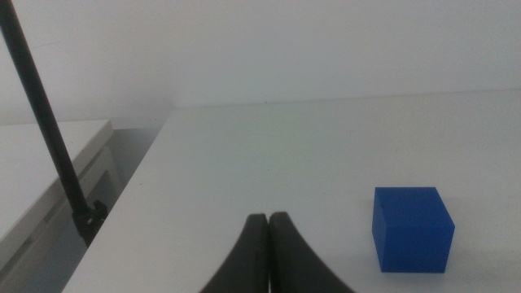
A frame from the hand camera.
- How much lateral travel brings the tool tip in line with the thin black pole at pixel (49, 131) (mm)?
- Left by 237 millimetres.
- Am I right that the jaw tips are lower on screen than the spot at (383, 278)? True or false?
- False.
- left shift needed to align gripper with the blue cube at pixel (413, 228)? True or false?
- False.
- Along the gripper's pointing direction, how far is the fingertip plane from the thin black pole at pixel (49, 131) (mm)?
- 288 millimetres.
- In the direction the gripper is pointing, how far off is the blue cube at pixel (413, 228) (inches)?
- 5.5 inches.
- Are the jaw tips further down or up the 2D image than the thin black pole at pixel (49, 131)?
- Down.
